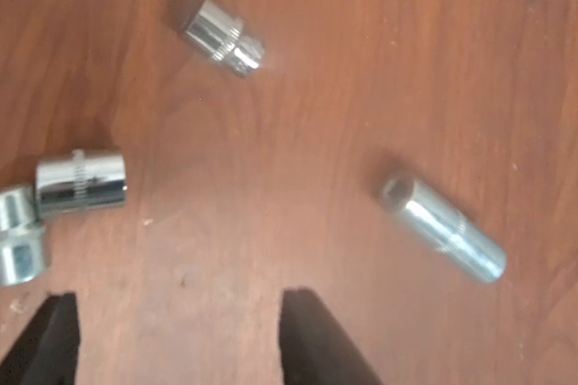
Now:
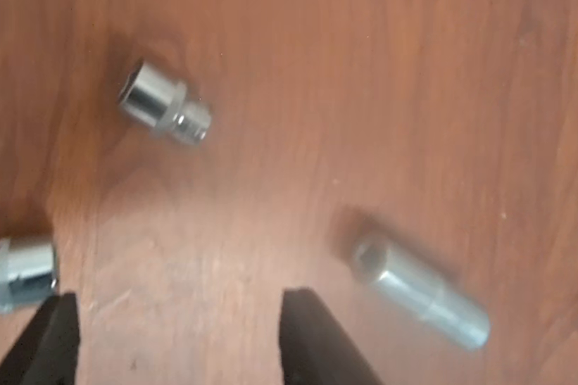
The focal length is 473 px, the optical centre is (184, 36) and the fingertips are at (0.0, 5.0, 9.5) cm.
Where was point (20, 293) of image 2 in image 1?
[94, 196]
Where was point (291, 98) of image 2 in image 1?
[329, 45]
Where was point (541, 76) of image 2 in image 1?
[547, 42]
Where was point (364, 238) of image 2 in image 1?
[392, 175]
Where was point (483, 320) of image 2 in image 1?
[499, 256]
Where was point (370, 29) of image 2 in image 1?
out of view
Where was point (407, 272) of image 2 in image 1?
[432, 204]
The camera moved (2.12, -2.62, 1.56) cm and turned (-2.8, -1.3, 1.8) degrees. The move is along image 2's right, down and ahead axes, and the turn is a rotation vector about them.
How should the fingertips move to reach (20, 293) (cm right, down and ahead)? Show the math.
Same point in image 1: (94, 196)
Lens distortion: small
Without the rotation = (94, 196) rotated by (2.8, 1.3, -1.8) degrees = (111, 173)
Parallax in y = 173 - 293 = -120 px
Pixels from centre = 173 - 36 = 137 px
Depth = (focal length × move down - pixels from centre × move ahead) / parallax = (473 × (-2.62) - 137 × 1.56) / (-120) = (-1239.26 - 213.72) / (-120) = -1452.98 / (-120) = 12.1 cm
Right of the camera ≈ -4.2 cm
Down from the camera ≈ 6.2 cm
Offset = (right, down, depth) - fingertips = (-4.2, 6.2, 12.1) - (0.0, 5.0, 9.5) = (-4.2, 1.2, 2.6) cm
Between the fingers? no
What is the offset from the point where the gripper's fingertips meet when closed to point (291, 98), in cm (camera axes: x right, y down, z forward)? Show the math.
Same point in image 1: (329, 45)
Lens distortion: small
Without the rotation = (329, 45) rotated by (2.8, 1.3, -1.8) degrees = (341, 17)
Parallax in y = 17 - 98 = -81 px
Pixels from centre = 17 - 36 = -19 px
Depth = (focal length × move down - pixels from centre × move ahead) / parallax = (473 × (-2.62) - (-19) × 1.56) / (-81) = (-1239.26 - (-29.64)) / (-81) = -1209.62 / (-81) = 14.9 cm
Right of the camera ≈ 3.4 cm
Down from the camera ≈ 1.8 cm
Offset = (right, down, depth) - fingertips = (3.4, 1.8, 14.9) - (0.0, 5.0, 9.5) = (3.4, -3.2, 5.4) cm
Between the fingers? no
